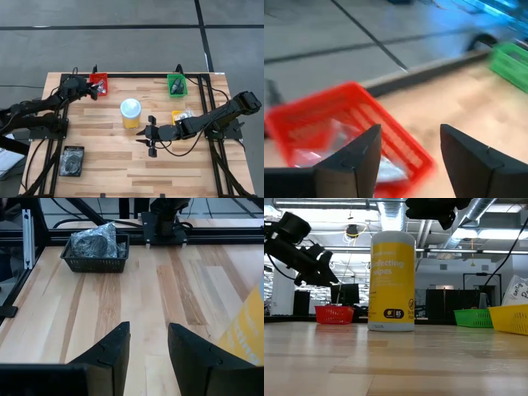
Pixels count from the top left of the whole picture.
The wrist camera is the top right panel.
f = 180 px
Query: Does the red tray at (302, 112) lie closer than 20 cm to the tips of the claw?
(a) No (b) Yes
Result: b
